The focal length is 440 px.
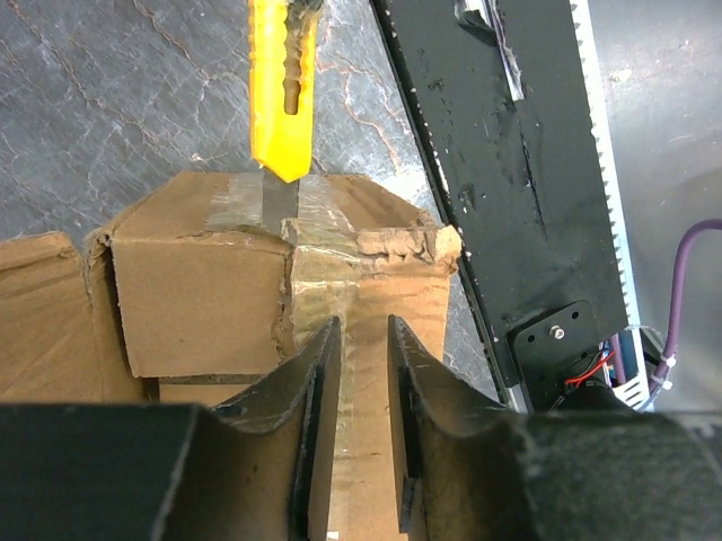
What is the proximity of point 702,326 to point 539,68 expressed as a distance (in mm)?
285

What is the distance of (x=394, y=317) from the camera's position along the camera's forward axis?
0.472 feet

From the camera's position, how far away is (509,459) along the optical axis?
4.2 cm

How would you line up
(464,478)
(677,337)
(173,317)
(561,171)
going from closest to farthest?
(464,478), (173,317), (561,171), (677,337)

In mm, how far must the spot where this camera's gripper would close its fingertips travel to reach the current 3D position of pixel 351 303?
10

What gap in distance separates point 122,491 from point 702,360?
50.3 cm

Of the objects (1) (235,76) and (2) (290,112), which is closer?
(2) (290,112)

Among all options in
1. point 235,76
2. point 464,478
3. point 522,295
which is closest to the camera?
point 464,478

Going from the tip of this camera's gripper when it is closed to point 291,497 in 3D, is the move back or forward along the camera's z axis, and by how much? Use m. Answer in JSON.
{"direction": "back", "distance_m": 0.068}

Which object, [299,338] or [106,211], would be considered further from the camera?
[106,211]

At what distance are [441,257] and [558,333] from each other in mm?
239

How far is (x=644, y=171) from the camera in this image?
32.6cm

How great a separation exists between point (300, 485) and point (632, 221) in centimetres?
33.9

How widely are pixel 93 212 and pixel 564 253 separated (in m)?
0.310

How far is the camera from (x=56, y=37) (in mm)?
215

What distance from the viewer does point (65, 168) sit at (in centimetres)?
23.2

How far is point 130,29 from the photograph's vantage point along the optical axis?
0.725 feet

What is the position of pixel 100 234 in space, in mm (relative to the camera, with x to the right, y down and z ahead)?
(-77, -11, 126)

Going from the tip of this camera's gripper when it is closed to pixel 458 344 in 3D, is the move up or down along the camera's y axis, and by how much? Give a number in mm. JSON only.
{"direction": "down", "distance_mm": 36}

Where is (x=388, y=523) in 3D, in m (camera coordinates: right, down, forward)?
(0.009, 0.106, 0.185)

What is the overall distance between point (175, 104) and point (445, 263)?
0.180m

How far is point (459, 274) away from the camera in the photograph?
0.315 m

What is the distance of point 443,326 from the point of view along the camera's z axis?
0.520 ft

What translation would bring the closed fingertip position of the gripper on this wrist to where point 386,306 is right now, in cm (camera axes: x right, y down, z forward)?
(0.8, -0.7, 0.1)

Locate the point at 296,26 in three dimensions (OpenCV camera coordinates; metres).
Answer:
(-0.018, -0.062, 0.110)

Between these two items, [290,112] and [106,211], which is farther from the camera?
[106,211]

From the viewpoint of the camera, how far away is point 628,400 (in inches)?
15.80
